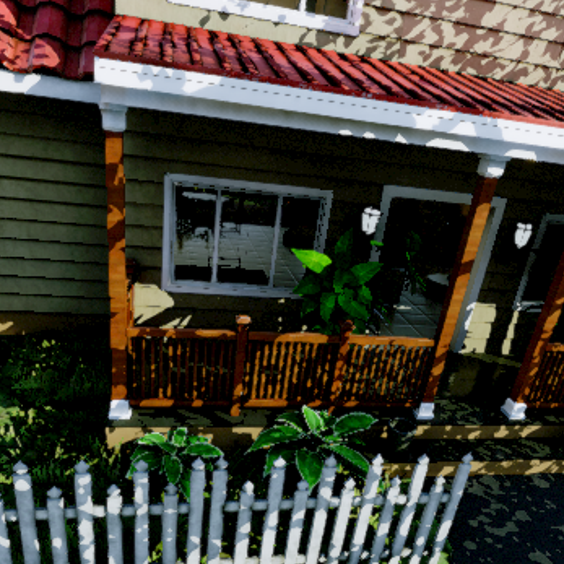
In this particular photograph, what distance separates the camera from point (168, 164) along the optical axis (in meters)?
6.21

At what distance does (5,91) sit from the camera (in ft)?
21.4

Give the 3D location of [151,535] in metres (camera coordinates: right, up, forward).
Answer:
(-1.11, -2.16, 4.11)

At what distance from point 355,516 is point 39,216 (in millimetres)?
5368

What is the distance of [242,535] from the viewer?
3.62m

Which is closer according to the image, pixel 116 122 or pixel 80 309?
pixel 116 122

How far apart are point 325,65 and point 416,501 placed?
13.1 ft

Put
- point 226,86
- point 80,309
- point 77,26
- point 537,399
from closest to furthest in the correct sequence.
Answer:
point 226,86
point 537,399
point 77,26
point 80,309

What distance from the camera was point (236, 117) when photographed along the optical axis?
4.31 m

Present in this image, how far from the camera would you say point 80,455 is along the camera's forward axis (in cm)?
481

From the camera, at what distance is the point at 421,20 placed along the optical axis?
629 centimetres

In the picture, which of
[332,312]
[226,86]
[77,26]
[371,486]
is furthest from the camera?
[77,26]

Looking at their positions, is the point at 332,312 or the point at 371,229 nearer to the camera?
the point at 332,312

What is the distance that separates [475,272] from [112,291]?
504cm

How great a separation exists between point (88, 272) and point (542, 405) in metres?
6.11

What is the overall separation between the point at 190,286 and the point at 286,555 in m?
3.75

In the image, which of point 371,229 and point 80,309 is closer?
point 371,229

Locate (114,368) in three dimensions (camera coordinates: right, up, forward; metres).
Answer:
(-1.58, -0.84, 4.86)

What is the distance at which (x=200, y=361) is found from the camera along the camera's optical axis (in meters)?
6.41

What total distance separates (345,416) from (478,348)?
3.63 metres

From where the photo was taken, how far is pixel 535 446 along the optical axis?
579 centimetres

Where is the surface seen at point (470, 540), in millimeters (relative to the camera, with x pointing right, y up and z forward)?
(1775, -2433, 4512)

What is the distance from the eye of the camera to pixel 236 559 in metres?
3.68
